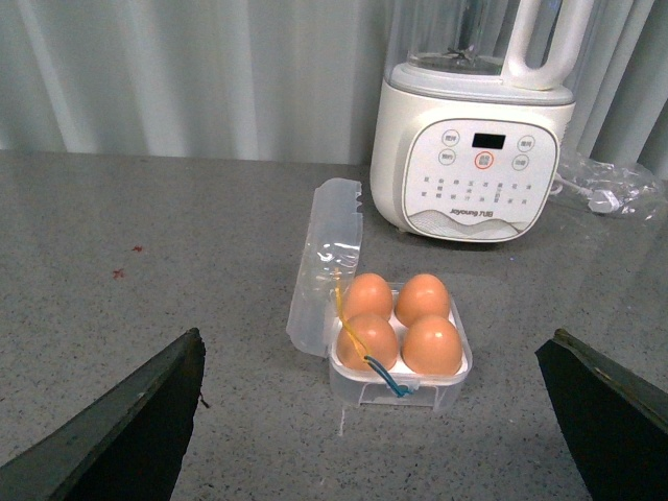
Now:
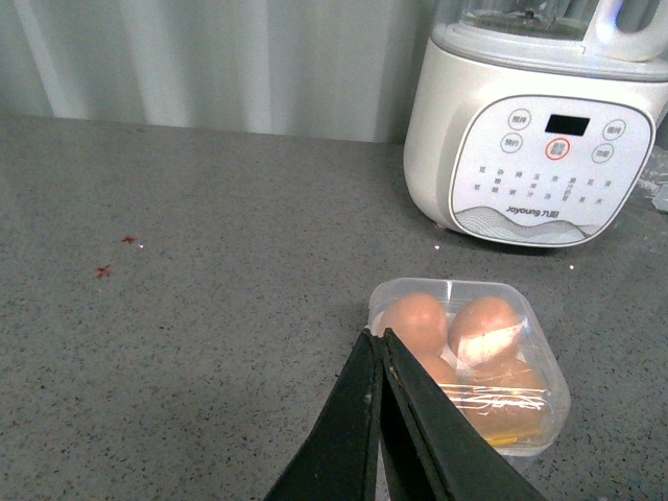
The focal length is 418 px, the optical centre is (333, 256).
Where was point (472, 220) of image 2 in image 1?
[423, 222]
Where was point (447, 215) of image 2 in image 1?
[402, 219]
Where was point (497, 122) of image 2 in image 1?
[433, 141]
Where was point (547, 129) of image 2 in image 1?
[473, 145]
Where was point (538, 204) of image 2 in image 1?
[474, 206]
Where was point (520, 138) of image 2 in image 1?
[453, 152]
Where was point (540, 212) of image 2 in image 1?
[477, 212]
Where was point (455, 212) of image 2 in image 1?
[408, 216]
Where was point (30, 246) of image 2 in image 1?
[56, 257]
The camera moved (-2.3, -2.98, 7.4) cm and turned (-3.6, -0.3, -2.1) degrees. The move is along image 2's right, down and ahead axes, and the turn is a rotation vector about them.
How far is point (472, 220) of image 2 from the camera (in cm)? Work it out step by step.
In image 1: (423, 222)
Lens distortion: small
Without the rotation = (423, 222) rotated by (3.6, 0.3, 2.1) degrees = (428, 199)
Shift in x = 428 − 472 = -44 px
Pixels from centre = 428 − 333 = 95 px
Depth = (focal length × move right − pixels from centre × move ahead) ÷ shift = (418 × (-2.3) − 95 × 7.4) ÷ (-44) = (-961.4 − 703) ÷ (-44) = -1664.4 ÷ (-44) = 37.8 cm
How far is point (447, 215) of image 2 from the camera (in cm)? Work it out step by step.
In image 1: (402, 219)
Lens distortion: small
Without the rotation = (402, 219) rotated by (3.6, 0.3, 2.1) degrees = (407, 195)
Shift in x = 407 − 447 = -40 px
Pixels from centre = 407 − 333 = 74 px
Depth = (focal length × move right − pixels from centre × move ahead) ÷ shift = (418 × (-2.3) − 74 × 7.4) ÷ (-40) = (-961.4 − 547.6) ÷ (-40) = -1509 ÷ (-40) = 37.7 cm
